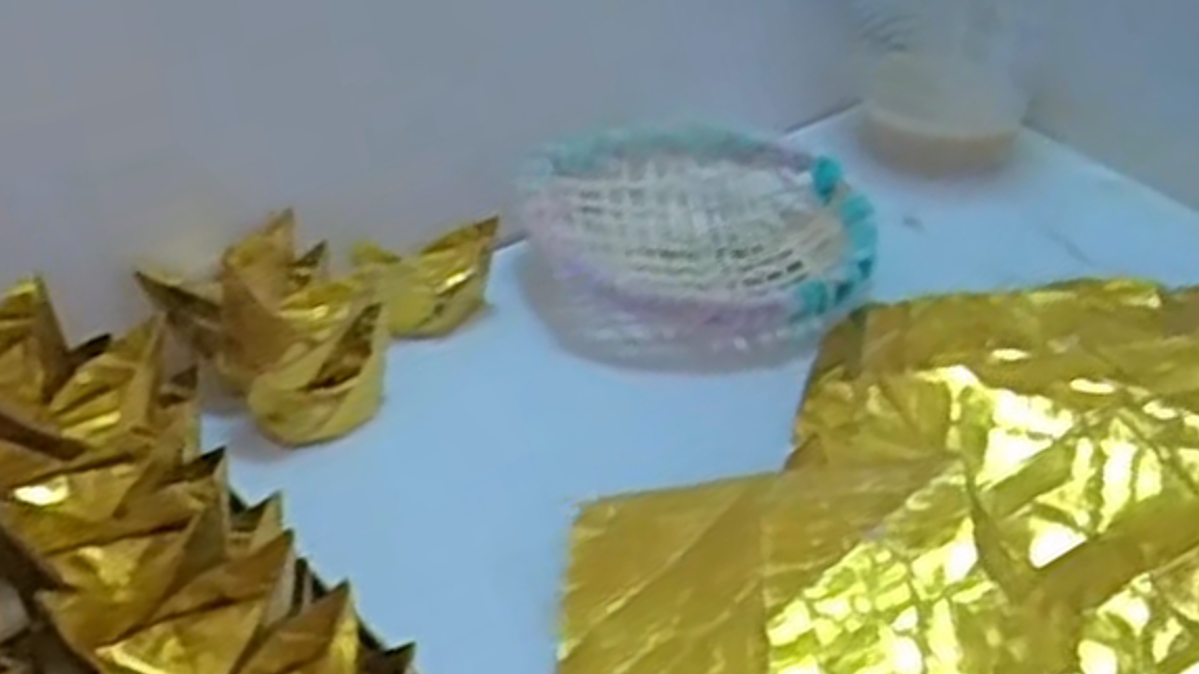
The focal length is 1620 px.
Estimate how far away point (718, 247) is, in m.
0.578
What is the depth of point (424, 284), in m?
0.551
